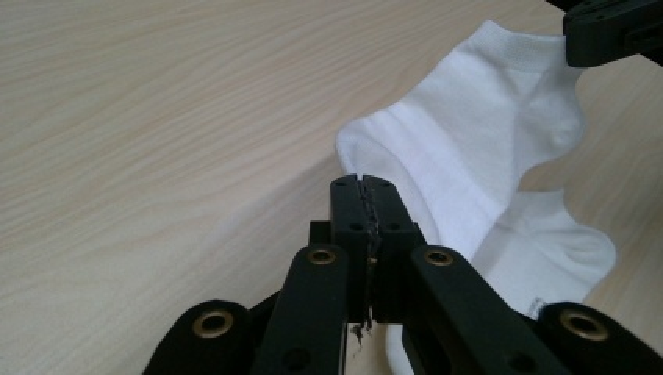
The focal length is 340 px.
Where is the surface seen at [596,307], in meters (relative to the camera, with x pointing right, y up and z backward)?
(0.160, -0.072, -0.204)

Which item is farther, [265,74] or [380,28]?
[380,28]

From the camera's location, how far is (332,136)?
244mm

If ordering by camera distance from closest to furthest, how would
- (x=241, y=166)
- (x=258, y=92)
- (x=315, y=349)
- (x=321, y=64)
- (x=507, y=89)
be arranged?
1. (x=315, y=349)
2. (x=507, y=89)
3. (x=241, y=166)
4. (x=258, y=92)
5. (x=321, y=64)

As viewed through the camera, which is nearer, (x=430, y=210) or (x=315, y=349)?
(x=315, y=349)

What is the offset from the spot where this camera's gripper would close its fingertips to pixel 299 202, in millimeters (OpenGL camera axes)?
(-29, -1, -95)

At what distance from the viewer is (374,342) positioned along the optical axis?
17.1 cm

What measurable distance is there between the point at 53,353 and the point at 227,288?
0.247ft

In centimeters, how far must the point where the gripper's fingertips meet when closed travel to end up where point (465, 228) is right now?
6.7

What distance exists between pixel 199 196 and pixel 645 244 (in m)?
0.305

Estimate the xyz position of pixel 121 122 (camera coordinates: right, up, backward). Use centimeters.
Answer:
(-13.7, 4.2, -21.9)

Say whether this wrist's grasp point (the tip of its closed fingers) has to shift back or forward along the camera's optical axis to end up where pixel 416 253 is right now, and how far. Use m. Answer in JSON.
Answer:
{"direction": "back", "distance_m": 0.043}

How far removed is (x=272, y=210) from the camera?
0.203 meters

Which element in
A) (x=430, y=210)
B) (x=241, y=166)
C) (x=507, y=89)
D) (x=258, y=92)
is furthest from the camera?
(x=258, y=92)

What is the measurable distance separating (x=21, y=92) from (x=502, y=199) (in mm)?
298

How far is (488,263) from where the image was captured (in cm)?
20.1

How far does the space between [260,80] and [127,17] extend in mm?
128

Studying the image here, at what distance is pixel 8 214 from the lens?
0.175 meters

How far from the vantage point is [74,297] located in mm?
159

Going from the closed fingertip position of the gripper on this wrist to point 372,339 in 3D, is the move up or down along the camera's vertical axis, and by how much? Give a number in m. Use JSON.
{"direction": "down", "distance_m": 0.070}

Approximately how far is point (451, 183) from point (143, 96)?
211mm

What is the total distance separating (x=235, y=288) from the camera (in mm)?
174

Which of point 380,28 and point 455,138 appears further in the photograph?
point 380,28

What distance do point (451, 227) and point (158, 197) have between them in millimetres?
159

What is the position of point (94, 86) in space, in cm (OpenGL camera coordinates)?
(-16.3, 7.0, -23.2)

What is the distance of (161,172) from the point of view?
20.4cm

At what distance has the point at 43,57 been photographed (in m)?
0.238
